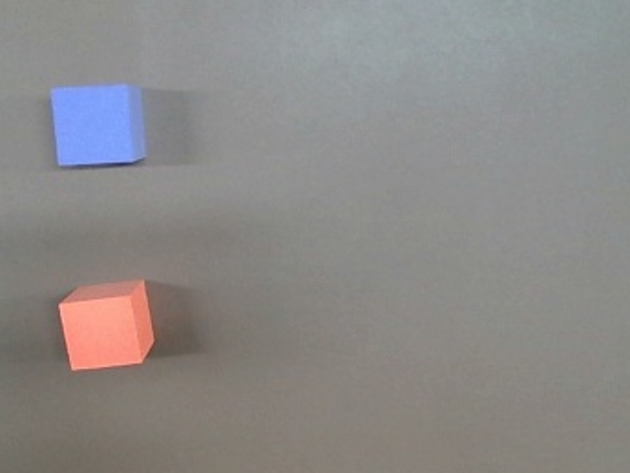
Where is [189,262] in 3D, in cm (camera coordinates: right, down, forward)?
(-11.5, 2.3, 63.5)

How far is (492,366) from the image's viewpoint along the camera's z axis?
66.4cm

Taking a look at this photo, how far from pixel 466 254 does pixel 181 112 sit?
0.921 feet

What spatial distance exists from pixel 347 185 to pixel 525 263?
175 mm

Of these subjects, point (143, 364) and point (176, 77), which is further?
point (143, 364)

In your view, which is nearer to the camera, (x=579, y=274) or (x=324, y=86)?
(x=324, y=86)

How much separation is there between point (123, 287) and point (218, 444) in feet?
0.601

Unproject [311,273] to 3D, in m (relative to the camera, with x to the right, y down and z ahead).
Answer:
(-0.004, 0.034, 0.641)

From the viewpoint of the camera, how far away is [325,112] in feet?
2.015

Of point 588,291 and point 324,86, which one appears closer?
point 324,86

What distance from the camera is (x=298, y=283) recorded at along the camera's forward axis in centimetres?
64.2

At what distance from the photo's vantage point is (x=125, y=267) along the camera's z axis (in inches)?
24.94

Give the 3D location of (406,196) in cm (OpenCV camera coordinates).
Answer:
(7.9, -3.5, 63.1)

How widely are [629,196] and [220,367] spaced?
0.398 metres

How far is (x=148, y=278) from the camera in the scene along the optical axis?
636mm

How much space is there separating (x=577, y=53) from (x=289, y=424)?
1.366 feet

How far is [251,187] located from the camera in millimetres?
624

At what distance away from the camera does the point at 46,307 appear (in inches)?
25.10

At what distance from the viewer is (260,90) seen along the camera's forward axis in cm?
60.9

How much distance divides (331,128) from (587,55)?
0.727 feet

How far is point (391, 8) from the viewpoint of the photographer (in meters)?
0.600
